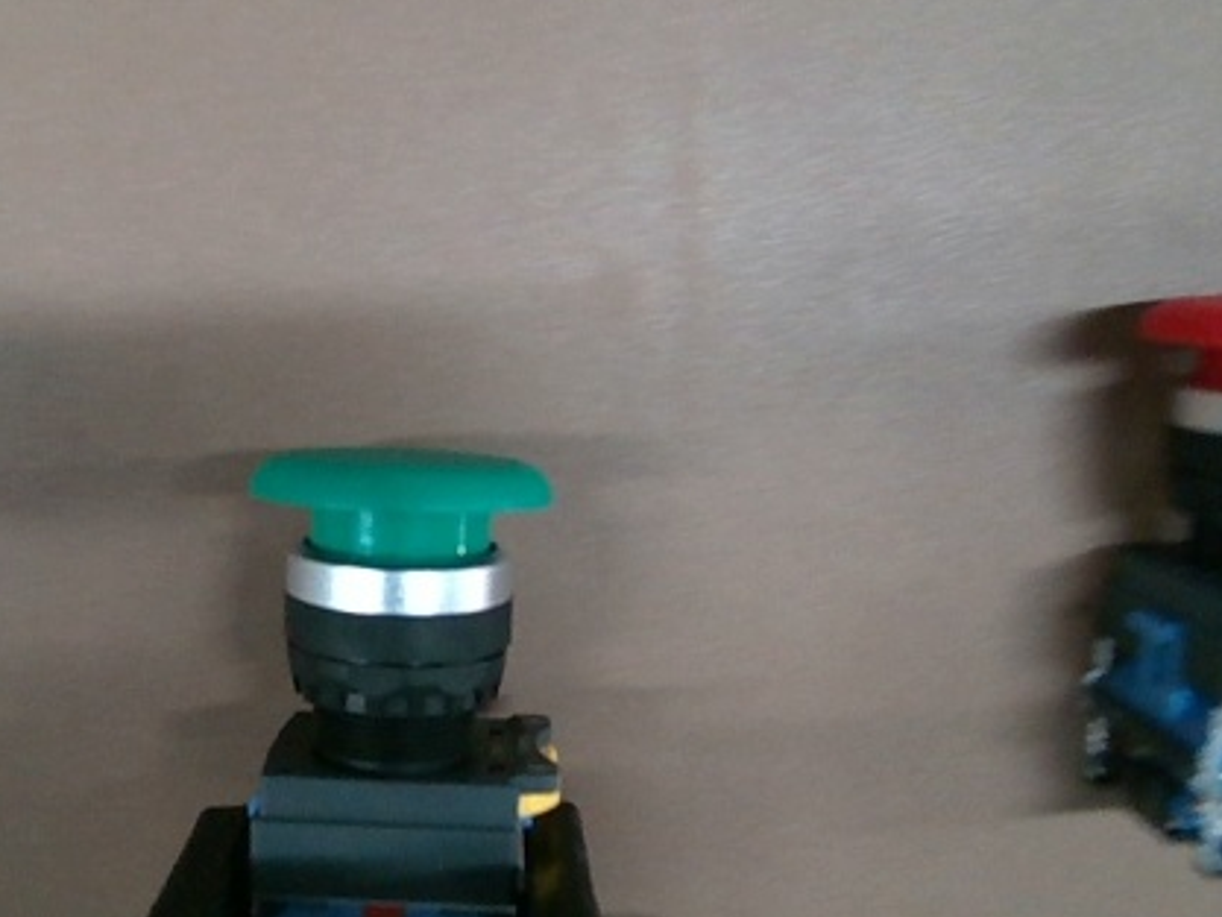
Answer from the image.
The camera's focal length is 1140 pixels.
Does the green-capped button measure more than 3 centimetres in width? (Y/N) N
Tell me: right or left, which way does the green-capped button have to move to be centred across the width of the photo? right
